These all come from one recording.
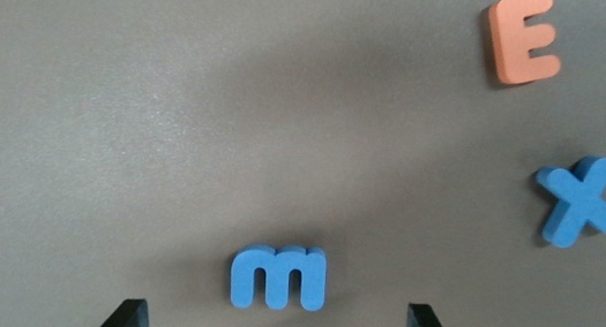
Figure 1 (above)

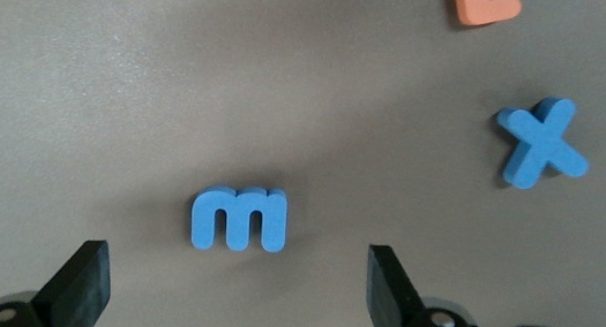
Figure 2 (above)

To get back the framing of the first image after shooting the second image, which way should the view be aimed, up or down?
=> Up
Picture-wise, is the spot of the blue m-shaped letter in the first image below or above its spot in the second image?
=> Below
